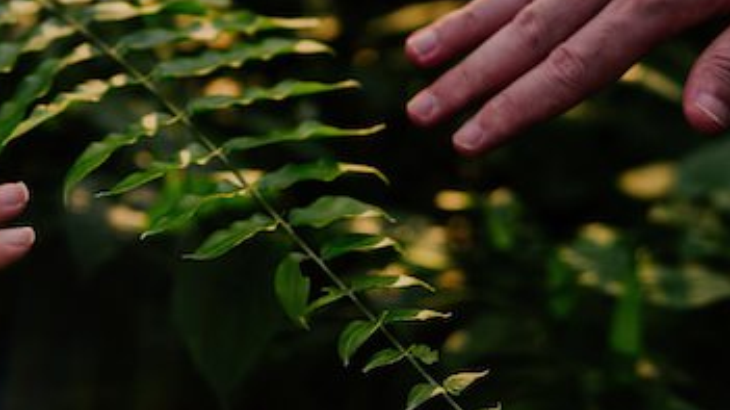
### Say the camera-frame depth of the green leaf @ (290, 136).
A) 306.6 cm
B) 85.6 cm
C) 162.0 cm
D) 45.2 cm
B

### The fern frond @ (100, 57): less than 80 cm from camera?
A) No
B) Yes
A

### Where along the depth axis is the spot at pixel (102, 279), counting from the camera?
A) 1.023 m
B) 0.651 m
A

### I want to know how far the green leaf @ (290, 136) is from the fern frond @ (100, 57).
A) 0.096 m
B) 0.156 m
B

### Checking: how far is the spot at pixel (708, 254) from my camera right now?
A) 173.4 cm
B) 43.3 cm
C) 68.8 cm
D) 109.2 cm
D

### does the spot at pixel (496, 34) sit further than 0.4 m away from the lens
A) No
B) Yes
B

